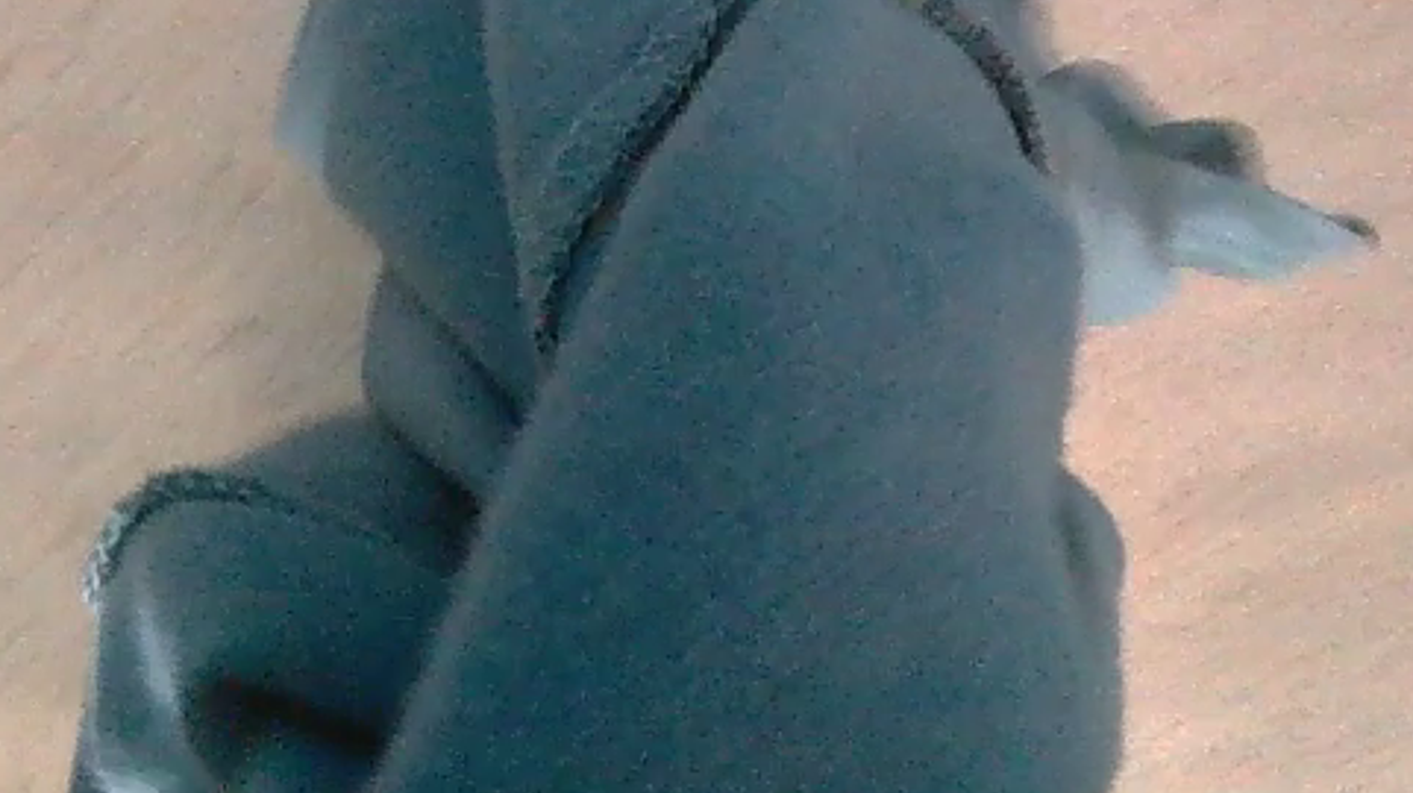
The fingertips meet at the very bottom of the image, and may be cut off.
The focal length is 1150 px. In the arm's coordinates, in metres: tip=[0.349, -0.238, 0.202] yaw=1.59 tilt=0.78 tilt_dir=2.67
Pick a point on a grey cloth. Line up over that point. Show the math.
Grey cloth: at (641, 676)
Where the gripper would land: (336, 634)
Error right in the picture ≈ -0.016 m, ignoring height (the point only appears right of the landing spot because of the viewpoint)
Error up in the picture ≈ 0.009 m, ignoring height (the point only appears below the landing spot because of the viewpoint)
Picture right, in the arm's axes = (cos(yaw), sin(yaw)) = (cos(1.59), sin(1.59)) = (-0.019, 1.000)
Picture up, in the arm's axes = (-sin(yaw), cos(yaw)) = (-1.000, -0.019)
Move = error right * picture right + error up * picture up = -0.016 * (-0.019, 1.000) + 0.009 * (-1.000, -0.019) = (-0.009, -0.016) m
Goal = tip + move = (0.349, -0.238) + (-0.009, -0.016) = (0.340, -0.254) m
Distance to move = sqrt((-0.009)^2 + (-0.016)^2) = 0.018 m
Lined up before moving (within 0.02 m)? 0.018 < 0.02, so yes
